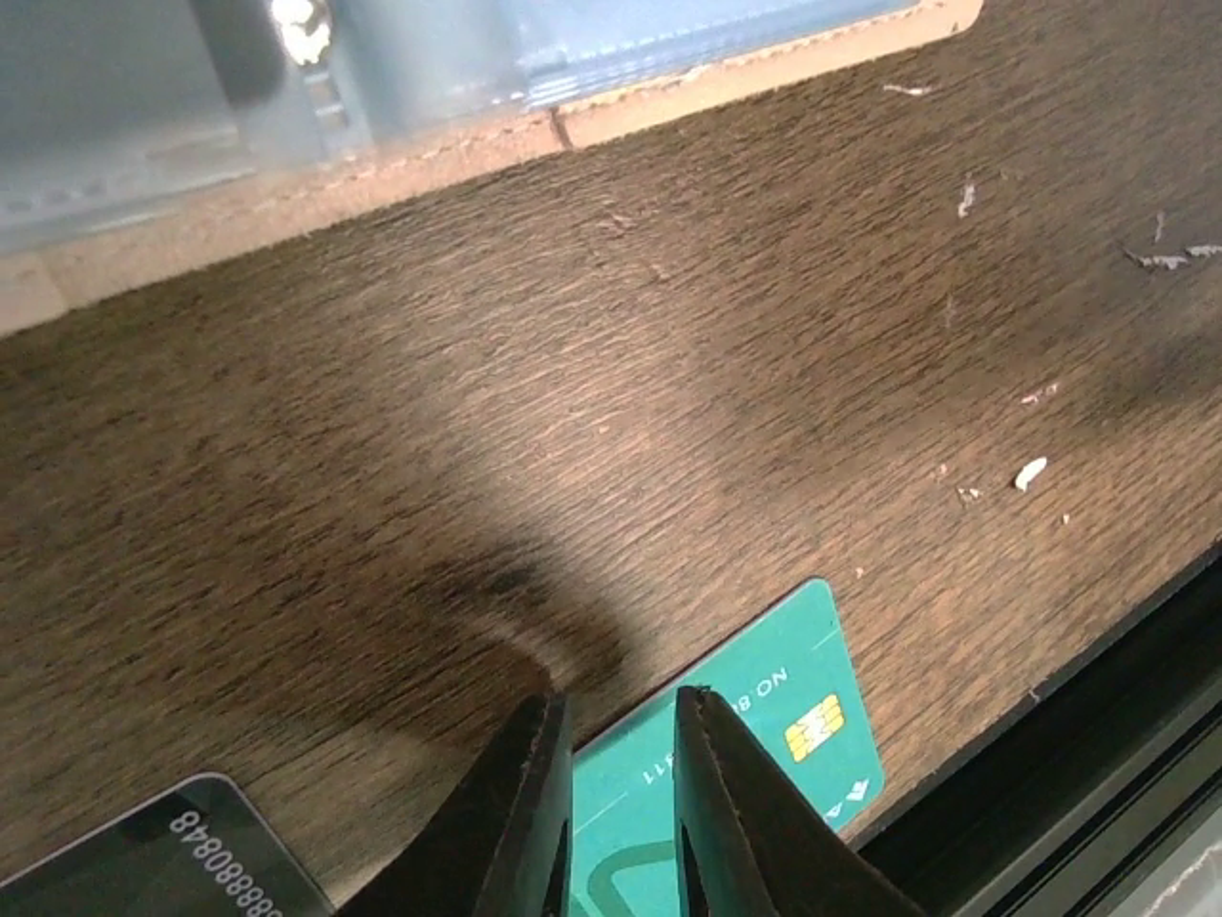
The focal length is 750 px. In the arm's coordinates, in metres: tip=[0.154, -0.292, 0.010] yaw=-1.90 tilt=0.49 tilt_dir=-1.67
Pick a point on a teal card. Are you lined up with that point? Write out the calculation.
Teal card: pixel (783, 673)
Going straight down, the gripper lands at: (603, 712)
Gap right in the image ≈ 0.031 m
Gap up in the image ≈ -0.003 m
Image right, in the arm's axes = (cos(yaw), sin(yaw)) = (cos(-1.90), sin(-1.90)) = (-0.323, -0.946)
Image up, in the arm's axes = (-sin(yaw), cos(yaw)) = (0.946, -0.323)
Move = gap right · image right + gap up · image up = 0.031 · (-0.323, -0.946) + (-0.003) · (0.946, -0.323) = (-0.013, -0.028) m
Target = tip + move = (0.154, -0.292) + (-0.013, -0.028) = (0.141, -0.320) m
Distance to move = √((-0.013)² + (-0.028)²) = 0.031 m
Lined up (within 0.02 m)? 0.031 ≥ 0.02, so no
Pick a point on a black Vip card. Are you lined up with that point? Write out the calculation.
Black Vip card: pixel (188, 854)
Going straight down, the gripper lands at: (603, 712)
Gap right in the image ≈ -0.049 m
Gap up in the image ≈ -0.001 m
Image right, in the arm's axes = (cos(yaw), sin(yaw)) = (cos(-1.90), sin(-1.90)) = (-0.323, -0.946)
Image up, in the arm's axes = (-sin(yaw), cos(yaw)) = (0.946, -0.323)
Move = gap right · image right + gap up · image up = -0.049 · (-0.323, -0.946) + (-0.001) · (0.946, -0.323) = (0.015, 0.047) m
Target = tip + move = (0.154, -0.292) + (0.015, 0.047) = (0.169, -0.245) m
Distance to move = √(0.015² + 0.047²) = 0.049 m
Lined up (within 0.02 m)? 0.049 ≥ 0.02, so no
